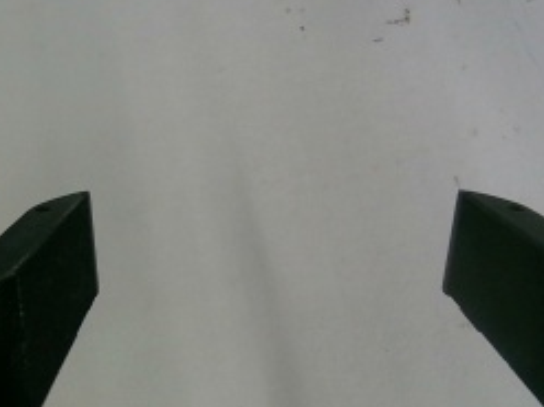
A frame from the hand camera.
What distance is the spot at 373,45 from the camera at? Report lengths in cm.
26 cm
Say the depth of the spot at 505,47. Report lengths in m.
0.27 m
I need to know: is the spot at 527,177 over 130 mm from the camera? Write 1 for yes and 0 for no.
1
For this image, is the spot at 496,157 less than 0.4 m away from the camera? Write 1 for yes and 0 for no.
1
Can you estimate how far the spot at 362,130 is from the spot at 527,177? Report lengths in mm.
85 mm
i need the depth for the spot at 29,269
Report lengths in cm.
7 cm
